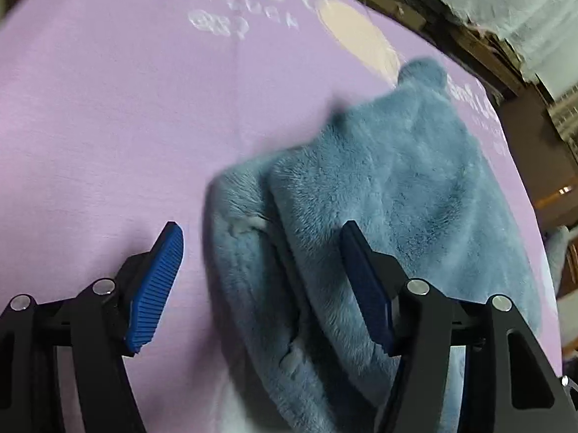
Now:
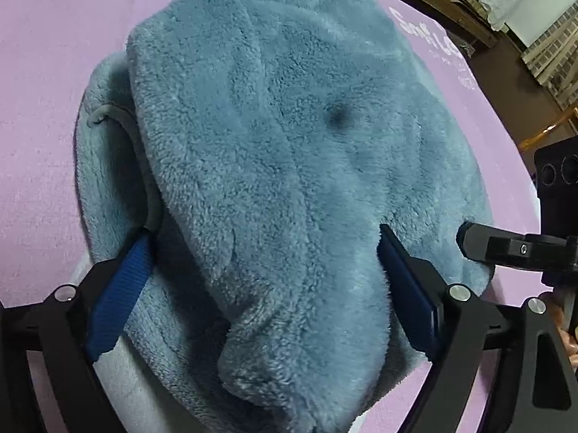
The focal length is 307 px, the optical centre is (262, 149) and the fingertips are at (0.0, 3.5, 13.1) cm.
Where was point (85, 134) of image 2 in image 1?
[226, 241]
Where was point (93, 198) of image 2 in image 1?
[244, 306]
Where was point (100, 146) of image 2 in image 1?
[249, 257]
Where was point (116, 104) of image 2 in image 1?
[261, 215]
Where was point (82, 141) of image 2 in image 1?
[222, 246]
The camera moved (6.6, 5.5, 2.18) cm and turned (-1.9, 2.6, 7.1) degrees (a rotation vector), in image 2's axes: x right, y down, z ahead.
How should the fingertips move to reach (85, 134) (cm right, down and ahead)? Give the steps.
In image 1: (226, 241)
Lens distortion: too large to triangulate
Depth ≈ 12.3 cm
Right of the camera ≈ -8.0 cm
Down from the camera ≈ -0.7 cm
Offset = (right, down, depth) − fingertips = (-8.0, -0.7, 12.3) − (0.0, 3.5, 13.1) = (-8.0, -4.2, -0.8) cm
If I closed now, would that point be between the fingertips? no
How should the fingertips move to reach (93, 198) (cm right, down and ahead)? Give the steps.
In image 1: (244, 306)
Lens distortion: too large to triangulate
Depth ≈ 11.2 cm
Right of the camera ≈ -7.0 cm
Down from the camera ≈ 2.1 cm
Offset = (right, down, depth) − fingertips = (-7.0, 2.1, 11.2) − (0.0, 3.5, 13.1) = (-7.0, -1.4, -1.9) cm
If I closed now, would that point be between the fingertips? no
